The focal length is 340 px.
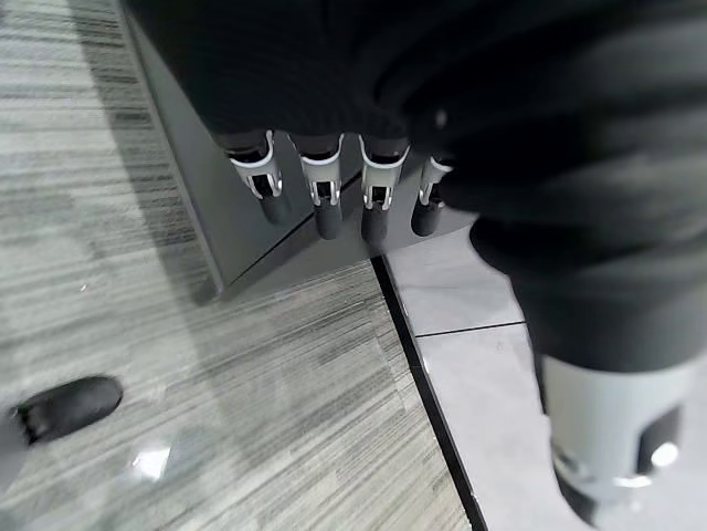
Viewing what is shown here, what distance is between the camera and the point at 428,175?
0.429ft

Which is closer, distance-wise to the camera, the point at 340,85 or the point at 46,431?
the point at 340,85

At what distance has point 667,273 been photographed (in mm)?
62

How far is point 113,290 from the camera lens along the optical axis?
56.1 centimetres

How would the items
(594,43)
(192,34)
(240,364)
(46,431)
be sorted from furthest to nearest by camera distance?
(240,364), (46,431), (192,34), (594,43)

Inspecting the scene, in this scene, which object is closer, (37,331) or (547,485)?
(37,331)

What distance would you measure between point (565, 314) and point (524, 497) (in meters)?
0.895

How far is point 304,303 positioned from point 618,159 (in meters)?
0.736

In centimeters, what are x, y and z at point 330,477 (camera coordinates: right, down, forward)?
(-6.2, 40.2, 72.1)

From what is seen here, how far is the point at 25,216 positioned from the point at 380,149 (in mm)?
640

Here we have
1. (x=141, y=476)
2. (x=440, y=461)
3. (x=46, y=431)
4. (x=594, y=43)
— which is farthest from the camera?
(x=440, y=461)

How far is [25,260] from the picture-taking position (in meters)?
0.503

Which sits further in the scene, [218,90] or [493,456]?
[493,456]

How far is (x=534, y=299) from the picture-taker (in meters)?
0.079

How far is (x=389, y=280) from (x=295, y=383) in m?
0.359

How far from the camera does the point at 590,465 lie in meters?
0.099

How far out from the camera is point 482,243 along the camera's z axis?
86 millimetres

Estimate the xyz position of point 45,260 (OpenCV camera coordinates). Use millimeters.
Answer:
(-469, -35, 517)

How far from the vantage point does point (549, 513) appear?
73.2 centimetres

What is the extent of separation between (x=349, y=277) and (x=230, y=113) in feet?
2.538

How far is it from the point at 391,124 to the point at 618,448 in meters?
0.106

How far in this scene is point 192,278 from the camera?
2.093 ft

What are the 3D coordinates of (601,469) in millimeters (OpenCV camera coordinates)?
(68, 52, 98)
